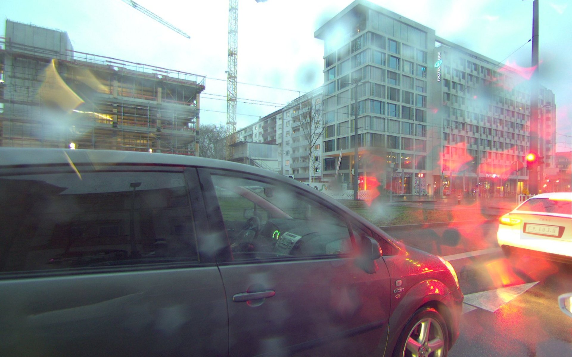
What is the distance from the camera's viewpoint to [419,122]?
6335 centimetres

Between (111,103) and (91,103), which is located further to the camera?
(111,103)

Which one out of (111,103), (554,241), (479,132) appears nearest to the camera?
(554,241)

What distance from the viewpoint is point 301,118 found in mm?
12039

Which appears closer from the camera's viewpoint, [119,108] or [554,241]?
[554,241]

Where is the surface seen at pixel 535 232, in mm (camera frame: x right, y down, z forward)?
(4372, 874, 5180)

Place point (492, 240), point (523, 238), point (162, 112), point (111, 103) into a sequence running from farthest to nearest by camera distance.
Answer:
1. point (162, 112)
2. point (111, 103)
3. point (492, 240)
4. point (523, 238)

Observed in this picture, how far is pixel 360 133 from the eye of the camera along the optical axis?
56353mm

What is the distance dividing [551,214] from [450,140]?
68.4 m

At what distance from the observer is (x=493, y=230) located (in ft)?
18.8

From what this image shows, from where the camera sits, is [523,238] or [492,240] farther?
[492,240]

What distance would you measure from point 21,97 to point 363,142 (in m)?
50.3

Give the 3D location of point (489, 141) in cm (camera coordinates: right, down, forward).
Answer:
(5017, -946, 7310)

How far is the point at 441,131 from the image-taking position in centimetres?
6320

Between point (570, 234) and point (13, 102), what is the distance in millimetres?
47704

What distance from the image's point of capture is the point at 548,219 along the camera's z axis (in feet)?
16.6

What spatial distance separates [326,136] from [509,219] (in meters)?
60.9

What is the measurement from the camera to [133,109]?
44441 mm

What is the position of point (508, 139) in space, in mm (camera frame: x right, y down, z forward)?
(58566, -10577, 78071)

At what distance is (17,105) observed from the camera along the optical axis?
34.2 m

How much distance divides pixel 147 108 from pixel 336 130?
3737cm

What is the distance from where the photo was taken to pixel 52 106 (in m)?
35.8

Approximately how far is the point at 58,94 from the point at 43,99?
1595mm
